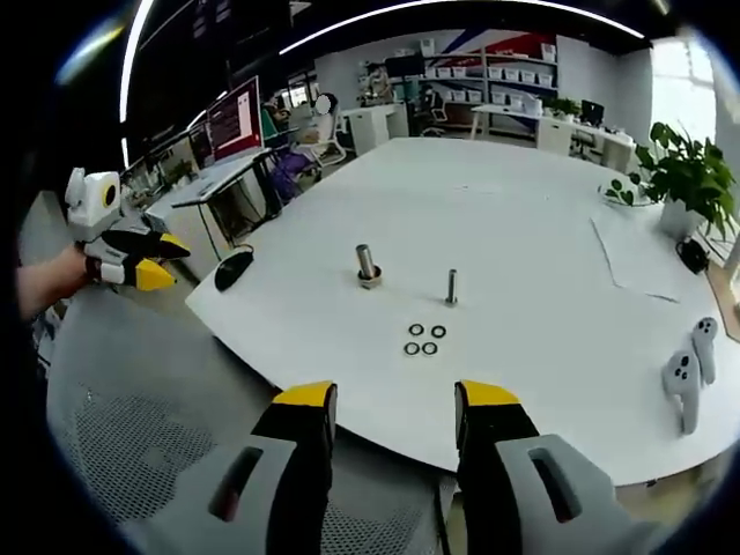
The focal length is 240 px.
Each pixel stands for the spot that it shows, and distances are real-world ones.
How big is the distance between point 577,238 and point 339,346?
48.7 cm

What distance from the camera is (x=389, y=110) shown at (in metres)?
3.310

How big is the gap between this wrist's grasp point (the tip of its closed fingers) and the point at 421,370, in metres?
0.148

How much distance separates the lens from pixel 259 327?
0.345 meters

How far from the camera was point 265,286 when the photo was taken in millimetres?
417

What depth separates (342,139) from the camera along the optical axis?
11.954ft

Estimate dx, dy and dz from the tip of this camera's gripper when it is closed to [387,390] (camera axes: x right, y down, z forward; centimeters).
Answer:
(-1.0, 7.1, 12.4)

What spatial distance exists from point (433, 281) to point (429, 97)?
16.330 ft

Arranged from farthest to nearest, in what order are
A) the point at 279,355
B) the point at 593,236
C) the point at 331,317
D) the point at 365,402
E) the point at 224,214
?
the point at 224,214, the point at 593,236, the point at 331,317, the point at 279,355, the point at 365,402

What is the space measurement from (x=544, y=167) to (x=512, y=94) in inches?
188.96

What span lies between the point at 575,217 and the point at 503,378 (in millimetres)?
445

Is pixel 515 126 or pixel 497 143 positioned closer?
pixel 497 143

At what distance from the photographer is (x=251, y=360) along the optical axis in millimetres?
301

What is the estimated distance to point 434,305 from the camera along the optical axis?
0.329 m

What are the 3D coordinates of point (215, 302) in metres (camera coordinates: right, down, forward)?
(-0.349, 0.053, 0.408)

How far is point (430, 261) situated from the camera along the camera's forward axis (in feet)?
1.299

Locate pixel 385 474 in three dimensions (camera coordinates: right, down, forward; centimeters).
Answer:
(-0.1, 19.9, 18.5)

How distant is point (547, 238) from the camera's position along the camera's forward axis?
1.297 feet

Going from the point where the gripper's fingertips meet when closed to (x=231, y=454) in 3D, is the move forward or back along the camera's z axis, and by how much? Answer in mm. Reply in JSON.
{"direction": "back", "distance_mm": 82}

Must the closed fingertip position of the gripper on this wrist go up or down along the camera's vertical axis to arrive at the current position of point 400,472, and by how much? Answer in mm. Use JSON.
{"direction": "down", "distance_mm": 140}

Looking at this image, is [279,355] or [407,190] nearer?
[279,355]

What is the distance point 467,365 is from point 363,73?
5.716 metres

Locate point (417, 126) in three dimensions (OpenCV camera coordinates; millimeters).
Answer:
(588, -2813, 3948)

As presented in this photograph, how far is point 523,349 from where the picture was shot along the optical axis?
0.837 ft

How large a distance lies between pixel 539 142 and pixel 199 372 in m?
3.249

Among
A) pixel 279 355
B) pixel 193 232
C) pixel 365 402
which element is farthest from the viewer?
pixel 193 232

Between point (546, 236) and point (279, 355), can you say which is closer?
point (279, 355)
